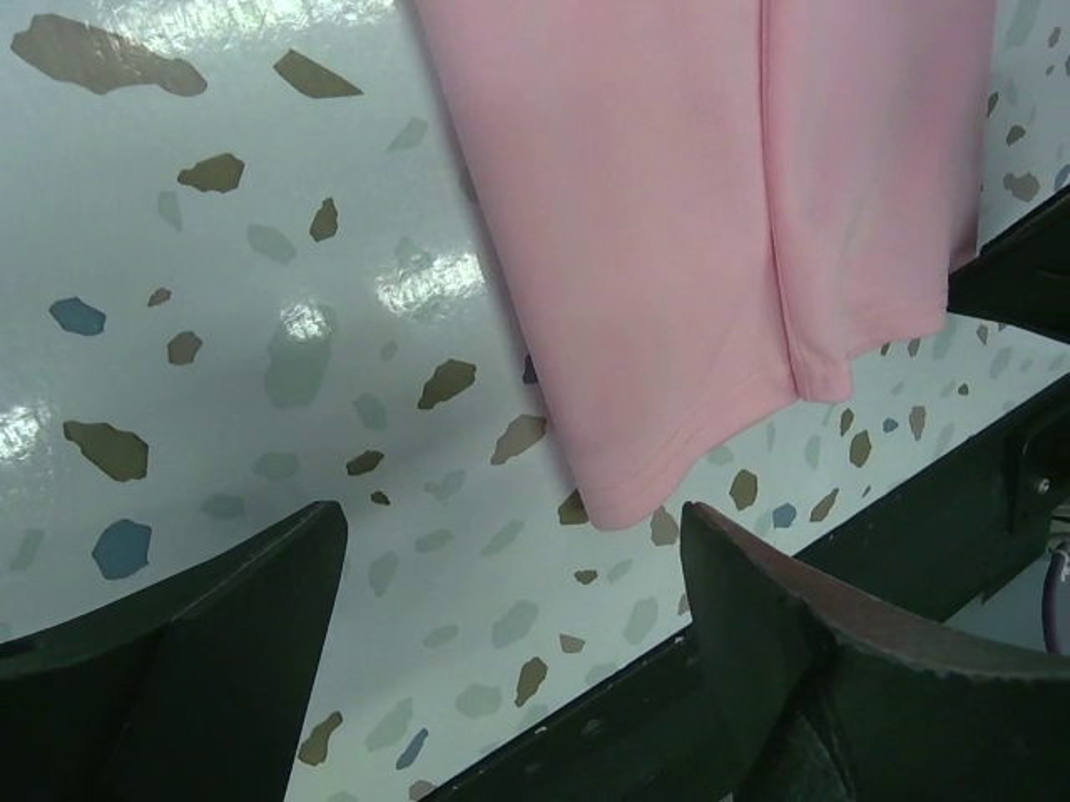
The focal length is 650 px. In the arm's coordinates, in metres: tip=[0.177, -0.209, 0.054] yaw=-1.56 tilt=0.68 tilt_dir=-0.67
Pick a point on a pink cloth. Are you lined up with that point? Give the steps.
Pink cloth: pixel (729, 187)
Going straight down, the gripper lands at: (438, 442)
Gap right in the picture ~ 0.102 m
Gap up in the picture ~ 0.071 m
Picture right, in the arm's axes = (cos(yaw), sin(yaw)) = (cos(-1.56), sin(-1.56)) = (0.011, -1.000)
Picture up, in the arm's axes = (-sin(yaw), cos(yaw)) = (1.000, 0.011)
Move = gap right * picture right + gap up * picture up = 0.102 * (0.011, -1.000) + 0.071 * (1.000, 0.011) = (0.072, -0.101) m
Target = tip + move = (0.177, -0.209) + (0.072, -0.101) = (0.249, -0.310) m
Distance to move = sqrt(0.072**2 + (-0.101)**2) = 0.124 m
Lined up (within 0.02 m)? 0.124 >= 0.02, so no
